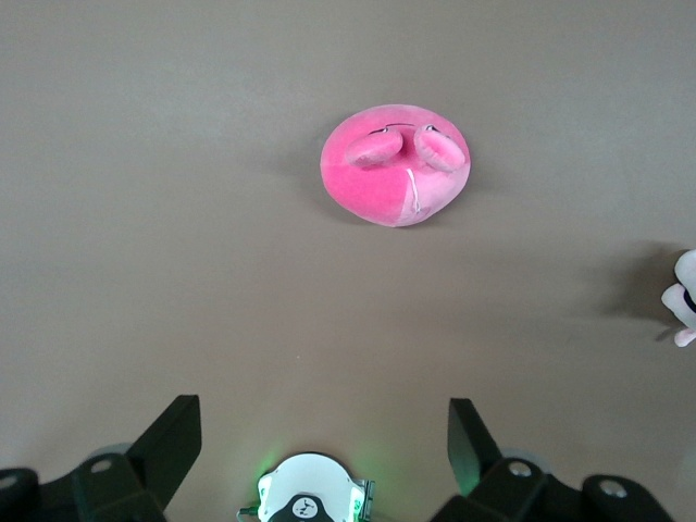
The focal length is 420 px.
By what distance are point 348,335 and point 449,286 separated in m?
0.173

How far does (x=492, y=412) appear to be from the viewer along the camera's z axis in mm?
676

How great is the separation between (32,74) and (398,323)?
25.37 inches

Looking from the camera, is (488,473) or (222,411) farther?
(222,411)

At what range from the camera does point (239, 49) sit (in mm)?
574

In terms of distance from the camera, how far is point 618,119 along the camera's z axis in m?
0.565

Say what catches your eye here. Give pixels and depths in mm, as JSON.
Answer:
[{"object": "pink toy", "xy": [395, 163], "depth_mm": 459}]

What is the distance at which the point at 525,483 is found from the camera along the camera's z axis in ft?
0.328

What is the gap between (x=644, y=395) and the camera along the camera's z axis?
65.3 centimetres

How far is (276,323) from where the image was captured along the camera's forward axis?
2.178 feet

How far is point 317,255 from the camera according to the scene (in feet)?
2.082

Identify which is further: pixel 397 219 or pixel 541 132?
pixel 541 132

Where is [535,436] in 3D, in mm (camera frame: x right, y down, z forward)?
(300, 278, 681)

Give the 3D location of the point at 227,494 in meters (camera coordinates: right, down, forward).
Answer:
(-0.220, 0.408, 0.746)

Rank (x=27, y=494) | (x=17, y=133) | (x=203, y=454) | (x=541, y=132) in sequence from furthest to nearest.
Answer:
(x=203, y=454), (x=17, y=133), (x=541, y=132), (x=27, y=494)

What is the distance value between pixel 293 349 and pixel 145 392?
270 millimetres

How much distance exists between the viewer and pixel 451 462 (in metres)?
0.147

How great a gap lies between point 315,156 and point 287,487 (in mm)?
540
